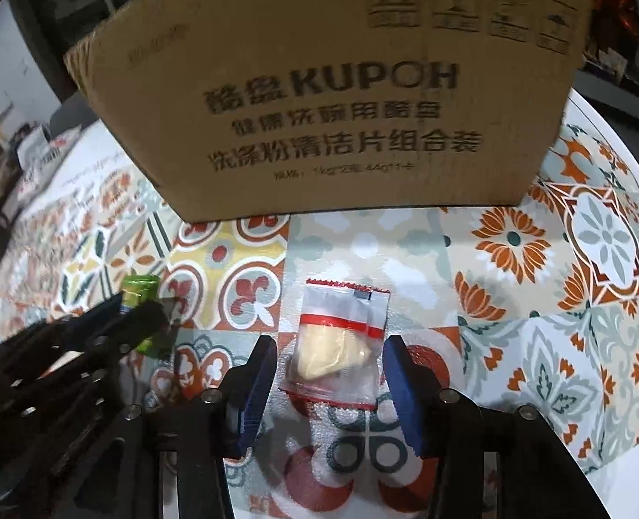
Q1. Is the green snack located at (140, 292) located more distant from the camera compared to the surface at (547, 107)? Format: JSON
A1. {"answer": true}

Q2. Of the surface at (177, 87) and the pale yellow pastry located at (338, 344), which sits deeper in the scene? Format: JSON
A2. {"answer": "pale yellow pastry located at (338, 344)"}

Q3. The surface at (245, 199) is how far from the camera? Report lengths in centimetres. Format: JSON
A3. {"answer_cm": 16.3}

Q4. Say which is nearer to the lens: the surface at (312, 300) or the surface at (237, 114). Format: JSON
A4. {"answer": "surface at (237, 114)"}

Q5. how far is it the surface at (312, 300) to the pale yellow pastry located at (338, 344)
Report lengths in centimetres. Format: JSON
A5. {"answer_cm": 2.6}

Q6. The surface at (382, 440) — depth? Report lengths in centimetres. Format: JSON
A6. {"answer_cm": 10.5}

